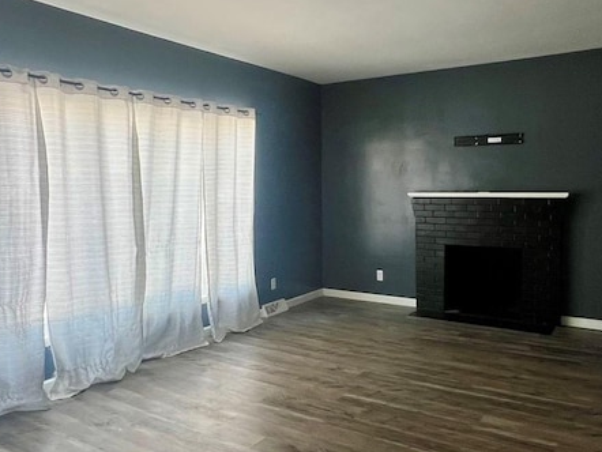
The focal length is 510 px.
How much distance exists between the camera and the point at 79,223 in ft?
11.0

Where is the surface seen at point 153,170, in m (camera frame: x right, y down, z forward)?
(-1.14, -0.43, 3.85)

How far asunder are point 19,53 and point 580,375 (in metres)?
4.27

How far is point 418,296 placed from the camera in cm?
536

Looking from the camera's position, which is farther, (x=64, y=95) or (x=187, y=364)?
(x=187, y=364)

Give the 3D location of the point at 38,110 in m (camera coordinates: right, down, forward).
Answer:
(-1.64, -0.72, 3.08)

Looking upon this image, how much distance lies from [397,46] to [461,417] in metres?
2.99

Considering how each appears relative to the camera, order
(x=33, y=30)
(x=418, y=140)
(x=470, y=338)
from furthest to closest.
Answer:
(x=418, y=140)
(x=470, y=338)
(x=33, y=30)

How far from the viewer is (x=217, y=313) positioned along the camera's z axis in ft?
14.7

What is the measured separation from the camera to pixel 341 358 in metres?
3.98

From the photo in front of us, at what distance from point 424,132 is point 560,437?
11.3 ft

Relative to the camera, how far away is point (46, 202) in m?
3.15

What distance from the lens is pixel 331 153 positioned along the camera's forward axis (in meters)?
6.06

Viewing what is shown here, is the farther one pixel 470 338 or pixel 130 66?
pixel 470 338

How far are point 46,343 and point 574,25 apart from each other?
4385mm

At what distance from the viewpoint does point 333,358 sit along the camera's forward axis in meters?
3.98

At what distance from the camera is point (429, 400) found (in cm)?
320

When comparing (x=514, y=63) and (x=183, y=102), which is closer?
(x=183, y=102)

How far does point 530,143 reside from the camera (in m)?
4.94

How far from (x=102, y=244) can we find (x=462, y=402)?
2.56m

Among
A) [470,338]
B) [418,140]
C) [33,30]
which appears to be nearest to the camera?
[33,30]

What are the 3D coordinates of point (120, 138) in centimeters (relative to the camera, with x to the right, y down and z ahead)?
(-130, -63, 359)

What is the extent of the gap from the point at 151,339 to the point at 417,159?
3.31 meters
